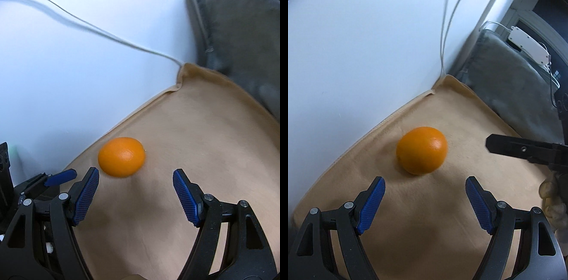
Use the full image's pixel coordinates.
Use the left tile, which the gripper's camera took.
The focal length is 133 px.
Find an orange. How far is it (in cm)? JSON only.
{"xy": [121, 157], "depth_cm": 18.5}
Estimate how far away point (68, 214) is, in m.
0.06
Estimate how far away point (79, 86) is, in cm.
18.3
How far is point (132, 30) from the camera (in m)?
0.15
